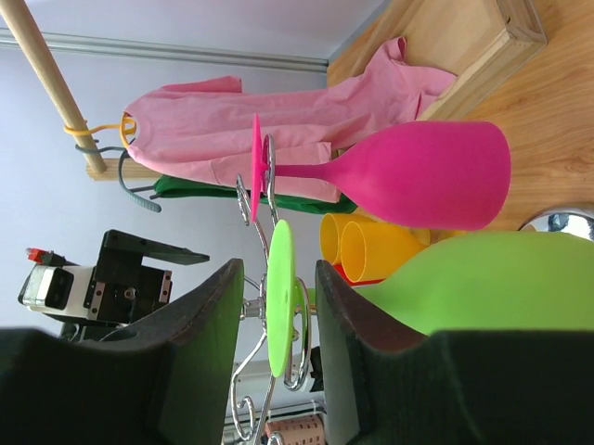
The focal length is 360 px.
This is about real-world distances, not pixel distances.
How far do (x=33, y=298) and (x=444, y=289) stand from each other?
391 millimetres

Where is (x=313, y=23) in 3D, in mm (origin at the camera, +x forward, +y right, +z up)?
(832, 44, 456)

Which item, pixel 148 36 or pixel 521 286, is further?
pixel 148 36

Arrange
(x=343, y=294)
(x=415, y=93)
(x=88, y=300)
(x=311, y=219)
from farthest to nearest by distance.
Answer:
(x=311, y=219) > (x=415, y=93) > (x=88, y=300) > (x=343, y=294)

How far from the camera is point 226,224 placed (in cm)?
101.9

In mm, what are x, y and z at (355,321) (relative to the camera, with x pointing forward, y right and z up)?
(83, 14, -23)

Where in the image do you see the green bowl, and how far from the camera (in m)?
(492,279), 0.174 m

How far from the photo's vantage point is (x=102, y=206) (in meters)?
0.924

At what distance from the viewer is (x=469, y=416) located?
29 mm

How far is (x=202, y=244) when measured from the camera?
1.001m

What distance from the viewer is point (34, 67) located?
0.461m

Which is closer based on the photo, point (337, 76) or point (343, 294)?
point (343, 294)

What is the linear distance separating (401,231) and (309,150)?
0.184 meters

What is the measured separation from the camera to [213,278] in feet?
0.384

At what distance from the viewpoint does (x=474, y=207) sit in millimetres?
235

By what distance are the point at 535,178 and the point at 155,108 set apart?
634 millimetres

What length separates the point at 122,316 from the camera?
0.425 m

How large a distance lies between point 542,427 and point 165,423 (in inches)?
2.29
